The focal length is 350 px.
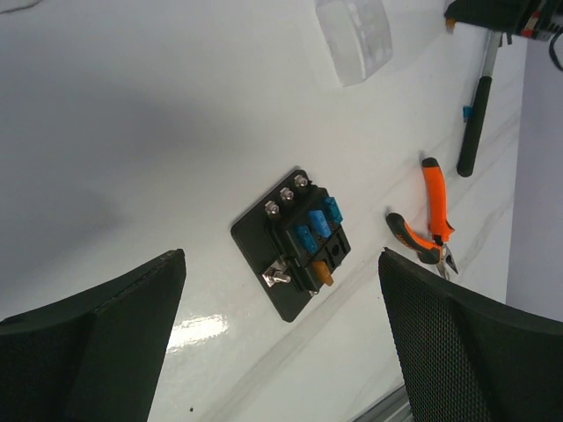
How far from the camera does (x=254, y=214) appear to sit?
0.702ft

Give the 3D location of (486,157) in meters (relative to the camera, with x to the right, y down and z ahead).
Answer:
(0.298, -0.080, 0.496)

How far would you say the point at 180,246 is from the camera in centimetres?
18.8

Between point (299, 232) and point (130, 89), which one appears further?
point (299, 232)

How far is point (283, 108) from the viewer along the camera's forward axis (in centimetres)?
22.8

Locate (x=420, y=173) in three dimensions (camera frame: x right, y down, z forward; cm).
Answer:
(14.6, -4.1, 36.1)

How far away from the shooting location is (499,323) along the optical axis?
0.07m

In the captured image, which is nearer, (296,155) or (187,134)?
(187,134)

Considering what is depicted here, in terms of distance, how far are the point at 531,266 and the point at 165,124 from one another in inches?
26.77

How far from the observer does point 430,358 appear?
0.323ft

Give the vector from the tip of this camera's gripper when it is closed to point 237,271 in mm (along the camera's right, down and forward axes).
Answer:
(-21, 19, 65)

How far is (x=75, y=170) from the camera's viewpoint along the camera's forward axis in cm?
15.1

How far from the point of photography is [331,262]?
24.6 centimetres

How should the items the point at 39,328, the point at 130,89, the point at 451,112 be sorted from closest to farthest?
1. the point at 39,328
2. the point at 130,89
3. the point at 451,112

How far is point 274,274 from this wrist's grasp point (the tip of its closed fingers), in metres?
0.07

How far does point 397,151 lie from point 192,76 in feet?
0.70

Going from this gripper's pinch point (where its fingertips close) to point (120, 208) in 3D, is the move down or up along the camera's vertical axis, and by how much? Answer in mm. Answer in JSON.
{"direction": "up", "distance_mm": 20}

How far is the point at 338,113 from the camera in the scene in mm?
266

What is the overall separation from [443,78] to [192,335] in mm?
370

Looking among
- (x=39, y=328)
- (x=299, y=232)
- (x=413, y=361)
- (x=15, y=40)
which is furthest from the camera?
(x=299, y=232)

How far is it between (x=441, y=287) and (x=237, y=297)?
142mm

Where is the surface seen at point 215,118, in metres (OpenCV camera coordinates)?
(-0.038, -0.054, 0.195)

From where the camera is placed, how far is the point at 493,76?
491mm

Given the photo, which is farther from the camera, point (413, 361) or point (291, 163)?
point (291, 163)

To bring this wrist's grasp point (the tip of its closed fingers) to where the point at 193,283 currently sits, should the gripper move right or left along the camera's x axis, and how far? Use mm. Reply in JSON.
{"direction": "left", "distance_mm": 43}

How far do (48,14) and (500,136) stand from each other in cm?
59.1

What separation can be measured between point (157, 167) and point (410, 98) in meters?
0.27
